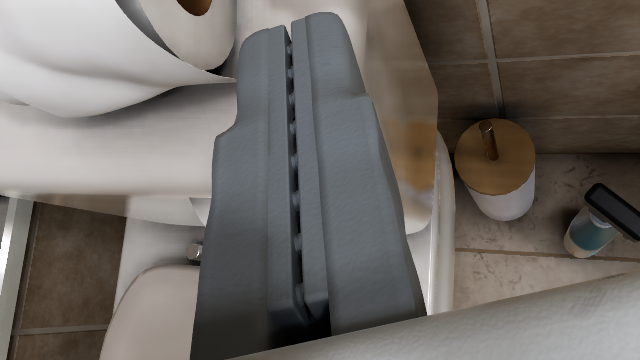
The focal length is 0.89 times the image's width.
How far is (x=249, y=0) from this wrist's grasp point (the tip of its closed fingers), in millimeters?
146

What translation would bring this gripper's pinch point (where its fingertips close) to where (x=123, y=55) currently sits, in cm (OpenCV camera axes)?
(-6.8, -0.8, 7.3)

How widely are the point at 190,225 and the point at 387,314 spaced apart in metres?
0.592

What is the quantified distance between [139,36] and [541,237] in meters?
0.818

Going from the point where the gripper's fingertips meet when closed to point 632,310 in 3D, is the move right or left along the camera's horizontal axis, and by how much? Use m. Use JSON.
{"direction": "right", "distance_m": 0.029}

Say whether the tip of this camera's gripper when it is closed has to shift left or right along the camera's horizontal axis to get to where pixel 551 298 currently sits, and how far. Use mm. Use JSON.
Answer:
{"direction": "right", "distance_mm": 24}

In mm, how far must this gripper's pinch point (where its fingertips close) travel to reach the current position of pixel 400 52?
261

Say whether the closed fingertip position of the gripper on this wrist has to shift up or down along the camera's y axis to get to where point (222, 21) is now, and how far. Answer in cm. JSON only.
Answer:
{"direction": "up", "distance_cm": 3.4}

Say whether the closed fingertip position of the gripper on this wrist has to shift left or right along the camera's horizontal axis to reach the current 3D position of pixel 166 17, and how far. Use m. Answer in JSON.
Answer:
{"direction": "left", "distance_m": 0.054}

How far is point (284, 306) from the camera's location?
0.070 meters

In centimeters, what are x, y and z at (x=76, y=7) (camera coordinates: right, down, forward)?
(-8.4, -5.9, 19.8)

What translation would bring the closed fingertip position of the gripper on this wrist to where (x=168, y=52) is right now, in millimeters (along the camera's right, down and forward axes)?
(-54, -11, 81)

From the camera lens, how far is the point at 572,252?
84.0 cm

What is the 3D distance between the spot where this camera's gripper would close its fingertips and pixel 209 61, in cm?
11.5

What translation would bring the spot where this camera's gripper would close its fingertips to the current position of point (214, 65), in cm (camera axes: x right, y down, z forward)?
(-4.1, -1.1, 11.0)

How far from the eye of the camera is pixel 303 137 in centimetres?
9.2

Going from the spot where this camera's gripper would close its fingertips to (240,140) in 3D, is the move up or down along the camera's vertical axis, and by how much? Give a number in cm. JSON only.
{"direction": "down", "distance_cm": 3.2}

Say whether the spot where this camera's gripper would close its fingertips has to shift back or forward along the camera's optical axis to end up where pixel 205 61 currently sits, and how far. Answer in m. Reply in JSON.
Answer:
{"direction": "forward", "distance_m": 0.103}

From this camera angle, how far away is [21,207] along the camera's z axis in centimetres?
69.9
